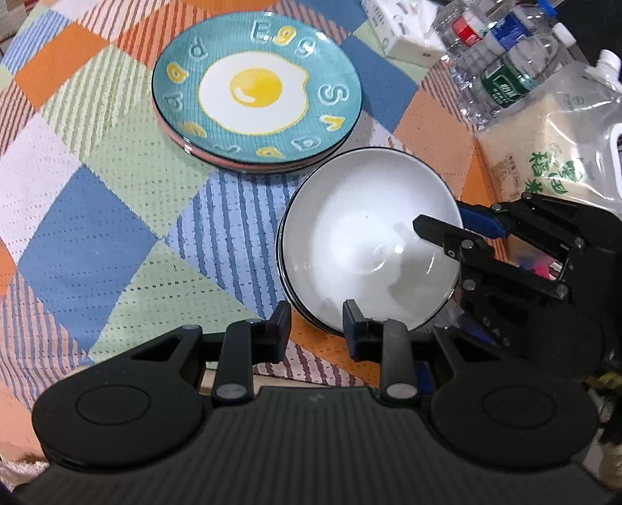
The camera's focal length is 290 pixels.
<question>depth of pixel (x=402, y=288)
In inches, please. Format: JSON</question>
<answer>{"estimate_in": 7}</answer>
<question>What depth does the camera see pixel (x=256, y=181) at? In inches, please. Format: JSON</question>
<answer>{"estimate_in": 10}</answer>
<question>Out of pixel (x=181, y=420) and pixel (x=356, y=56), which one is the farther away? Format: JSON</question>
<answer>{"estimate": "pixel (x=356, y=56)"}</answer>
<question>Depth-wise, pixel (x=85, y=306) or pixel (x=541, y=86): which comes first? Format: JSON</question>
<answer>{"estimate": "pixel (x=85, y=306)"}</answer>
<question>Any idea how far pixel (x=256, y=181) is from pixel (x=356, y=56)? In inches, please. Format: JSON</question>
<answer>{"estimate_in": 9}</answer>
